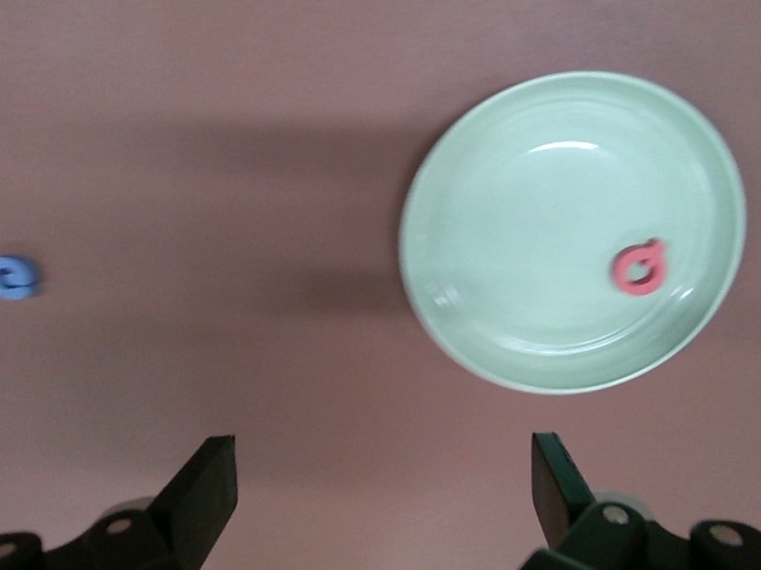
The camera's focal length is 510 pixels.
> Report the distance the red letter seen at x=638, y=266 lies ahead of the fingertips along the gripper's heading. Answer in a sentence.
Ignoring sideways offset, the red letter seen at x=638, y=266 is ahead of the fingertips along the gripper's axis by 15.9 cm.
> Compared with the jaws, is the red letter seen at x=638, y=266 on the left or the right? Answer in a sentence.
Relative to the gripper, the red letter seen at x=638, y=266 is on the right.
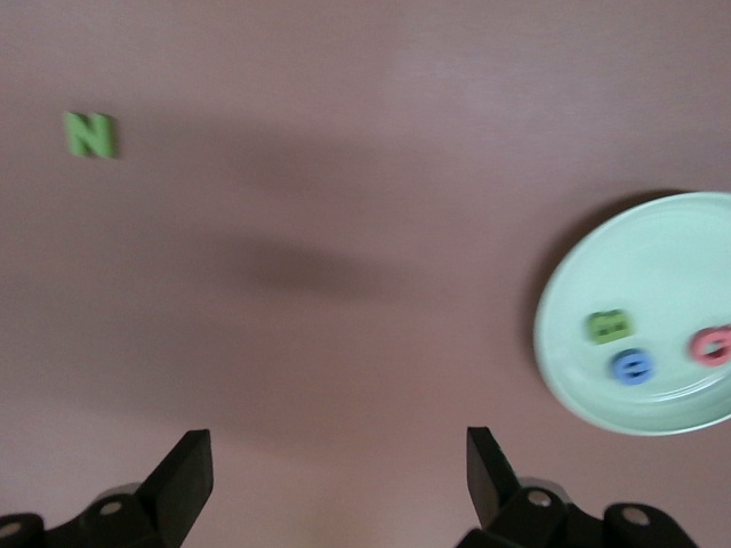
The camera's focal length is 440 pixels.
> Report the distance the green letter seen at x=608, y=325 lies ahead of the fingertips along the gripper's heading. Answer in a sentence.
Ignoring sideways offset, the green letter seen at x=608, y=325 is ahead of the fingertips along the gripper's axis by 18.9 cm.
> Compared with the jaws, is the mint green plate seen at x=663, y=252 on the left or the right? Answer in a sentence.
Relative to the gripper, the mint green plate seen at x=663, y=252 is on the right.
